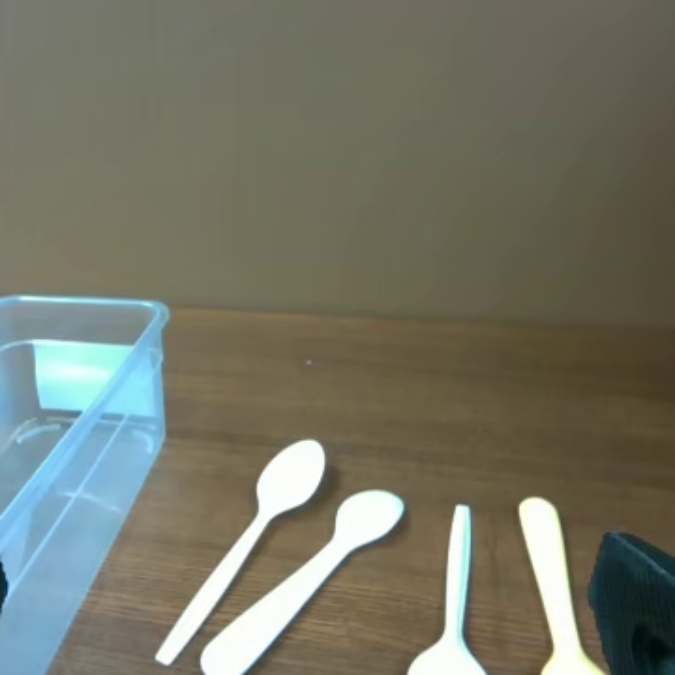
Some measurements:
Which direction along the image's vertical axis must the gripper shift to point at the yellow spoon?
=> down
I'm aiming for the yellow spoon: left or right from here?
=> right
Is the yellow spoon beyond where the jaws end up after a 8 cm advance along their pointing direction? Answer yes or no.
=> yes
